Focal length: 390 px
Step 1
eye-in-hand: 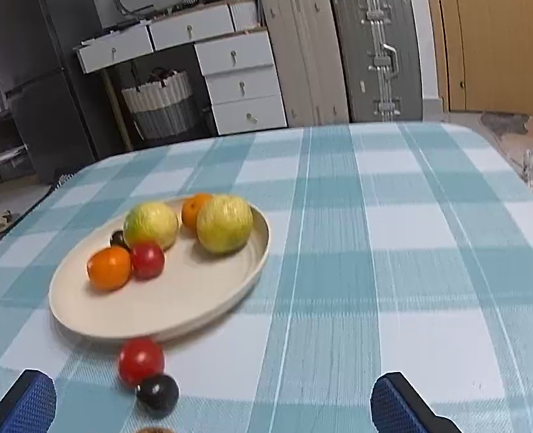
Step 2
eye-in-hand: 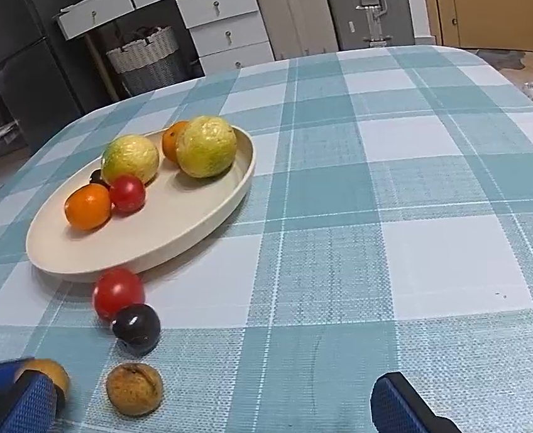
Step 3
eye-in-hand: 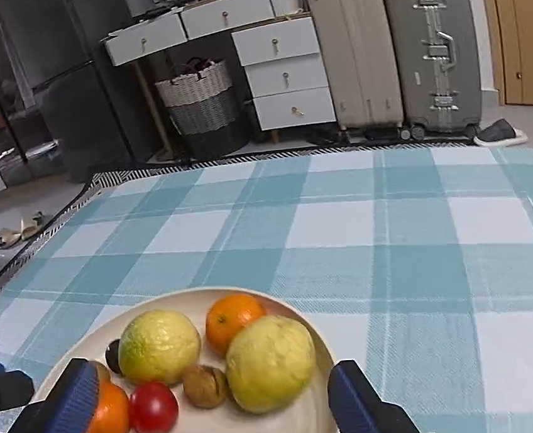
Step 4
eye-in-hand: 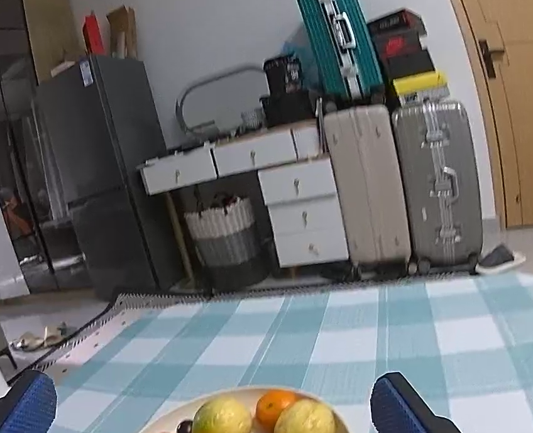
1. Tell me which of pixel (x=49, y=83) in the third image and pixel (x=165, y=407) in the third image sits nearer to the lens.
pixel (x=165, y=407) in the third image
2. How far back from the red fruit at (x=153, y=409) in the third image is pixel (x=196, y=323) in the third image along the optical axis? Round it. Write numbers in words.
seven centimetres
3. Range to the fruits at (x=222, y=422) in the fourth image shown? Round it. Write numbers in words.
twenty-seven centimetres
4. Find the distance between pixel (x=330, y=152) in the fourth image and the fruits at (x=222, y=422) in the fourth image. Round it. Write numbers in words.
one hundred fifty centimetres
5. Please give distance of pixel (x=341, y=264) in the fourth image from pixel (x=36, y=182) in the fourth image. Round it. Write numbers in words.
two hundred seven centimetres
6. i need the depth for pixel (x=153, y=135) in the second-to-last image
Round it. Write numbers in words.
two hundred six centimetres
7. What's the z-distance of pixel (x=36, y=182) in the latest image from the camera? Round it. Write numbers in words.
two hundred thirty-four centimetres
